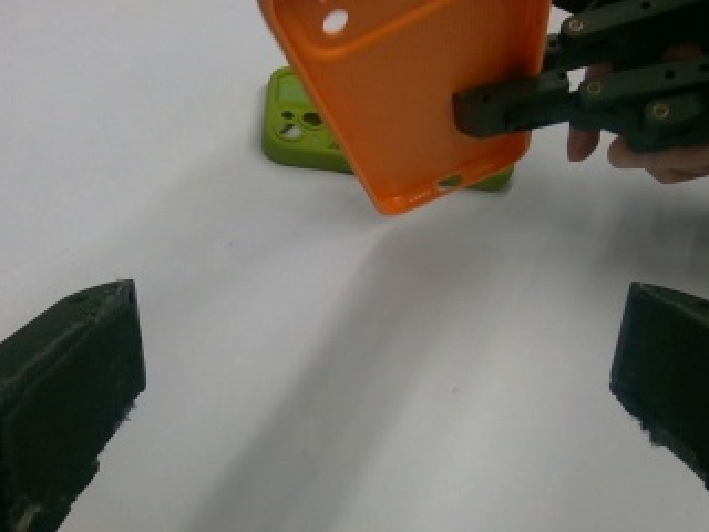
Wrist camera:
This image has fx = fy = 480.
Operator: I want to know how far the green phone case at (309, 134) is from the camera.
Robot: around 26.7 centimetres
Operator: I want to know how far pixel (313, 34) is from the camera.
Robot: around 13.5 centimetres
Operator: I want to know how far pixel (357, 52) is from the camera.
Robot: around 14.4 centimetres
